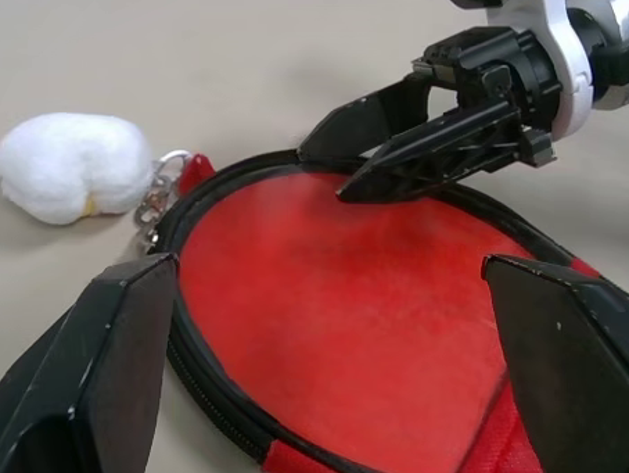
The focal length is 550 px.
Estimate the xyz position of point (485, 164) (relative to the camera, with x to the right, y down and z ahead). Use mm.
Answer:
(72, -30, 232)

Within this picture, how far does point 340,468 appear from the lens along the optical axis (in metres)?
0.169

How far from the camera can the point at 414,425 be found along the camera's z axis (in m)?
0.193

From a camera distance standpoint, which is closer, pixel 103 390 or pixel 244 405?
pixel 103 390

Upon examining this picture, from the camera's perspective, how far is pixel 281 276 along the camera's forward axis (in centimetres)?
22.9

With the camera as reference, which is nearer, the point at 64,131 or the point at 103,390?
the point at 103,390

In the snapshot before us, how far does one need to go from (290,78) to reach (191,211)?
0.162 m

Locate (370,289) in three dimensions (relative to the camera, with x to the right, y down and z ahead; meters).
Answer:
(0.024, 0.023, 0.235)

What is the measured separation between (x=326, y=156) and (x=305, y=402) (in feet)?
0.423

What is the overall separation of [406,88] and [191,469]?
194mm

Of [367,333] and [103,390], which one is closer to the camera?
[103,390]

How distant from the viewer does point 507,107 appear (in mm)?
218

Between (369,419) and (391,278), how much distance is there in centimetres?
6.9

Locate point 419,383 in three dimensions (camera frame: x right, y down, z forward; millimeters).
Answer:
(39, 55, 208)

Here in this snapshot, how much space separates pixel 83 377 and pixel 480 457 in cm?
16.2

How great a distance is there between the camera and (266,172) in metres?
0.263

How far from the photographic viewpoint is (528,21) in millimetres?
228

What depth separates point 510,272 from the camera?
9.8 cm

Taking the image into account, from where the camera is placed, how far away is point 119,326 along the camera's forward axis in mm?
70

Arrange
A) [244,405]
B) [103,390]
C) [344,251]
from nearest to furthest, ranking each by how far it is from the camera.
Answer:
[103,390] < [244,405] < [344,251]

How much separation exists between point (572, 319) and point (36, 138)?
20.1 centimetres

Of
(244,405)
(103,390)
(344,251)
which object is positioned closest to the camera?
(103,390)

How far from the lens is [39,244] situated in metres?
0.224
